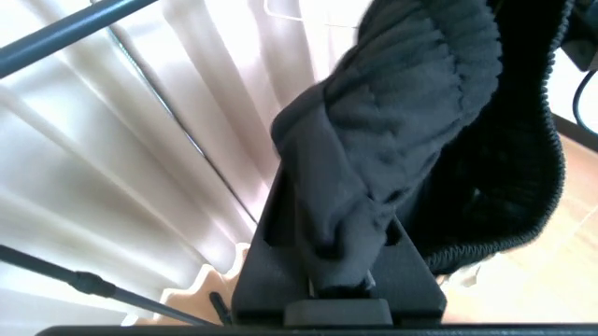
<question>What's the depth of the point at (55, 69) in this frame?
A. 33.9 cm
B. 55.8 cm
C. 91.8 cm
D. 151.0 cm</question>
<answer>B</answer>
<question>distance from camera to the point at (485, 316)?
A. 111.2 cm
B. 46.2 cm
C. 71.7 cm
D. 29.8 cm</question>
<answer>A</answer>
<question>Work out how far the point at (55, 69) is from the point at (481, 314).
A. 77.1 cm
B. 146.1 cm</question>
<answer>B</answer>
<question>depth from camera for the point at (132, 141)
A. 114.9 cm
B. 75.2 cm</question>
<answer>B</answer>
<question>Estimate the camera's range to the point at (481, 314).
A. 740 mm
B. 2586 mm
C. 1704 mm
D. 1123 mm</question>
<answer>D</answer>
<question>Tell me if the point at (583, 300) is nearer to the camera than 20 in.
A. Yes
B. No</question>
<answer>B</answer>
